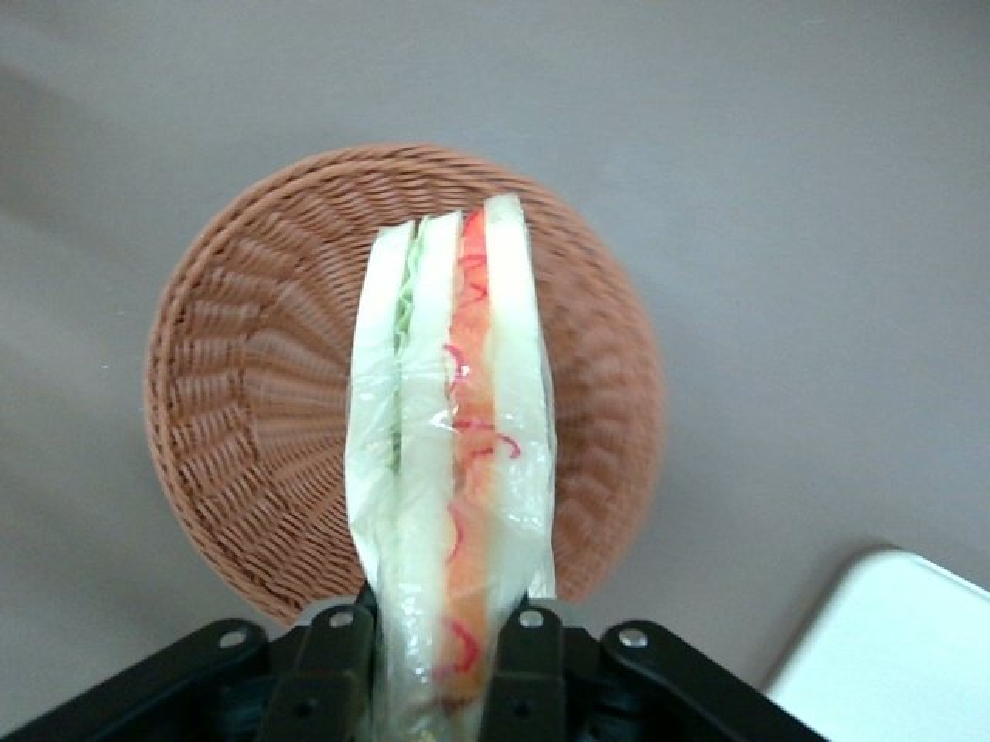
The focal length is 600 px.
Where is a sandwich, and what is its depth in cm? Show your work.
Position in the image: (452, 466)
Opposite edges: (345, 468), (554, 468)
Span in pixels = 554 - 345 = 209 px
Real span ~ 4.9 cm
Depth = focal length * real span / span in pixels = 600 * 4.9 / 209 = 14.1 cm
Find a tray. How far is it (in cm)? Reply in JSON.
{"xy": [897, 651], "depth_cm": 38.8}
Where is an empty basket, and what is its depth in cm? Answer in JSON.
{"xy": [249, 402], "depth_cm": 38.2}
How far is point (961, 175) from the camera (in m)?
0.346
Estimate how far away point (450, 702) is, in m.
0.116
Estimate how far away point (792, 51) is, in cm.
34.2
